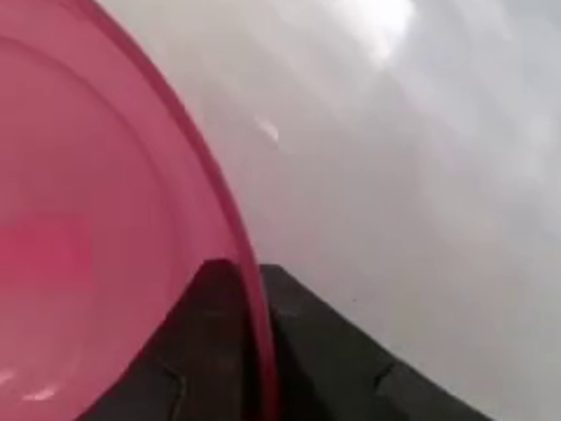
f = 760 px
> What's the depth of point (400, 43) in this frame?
16.5 cm
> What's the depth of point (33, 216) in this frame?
14.2 cm
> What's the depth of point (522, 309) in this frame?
16.3 cm
